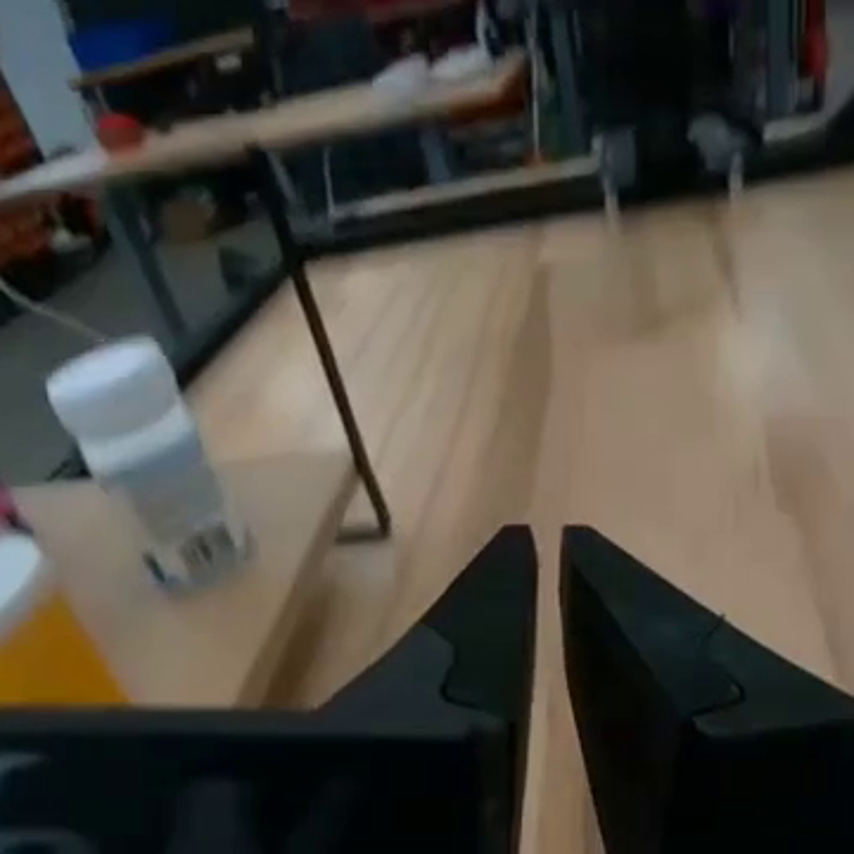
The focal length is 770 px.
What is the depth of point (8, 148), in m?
4.202
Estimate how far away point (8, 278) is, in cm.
389.4
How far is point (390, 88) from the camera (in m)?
2.142
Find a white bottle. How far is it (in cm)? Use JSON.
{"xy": [117, 402], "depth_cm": 25.1}
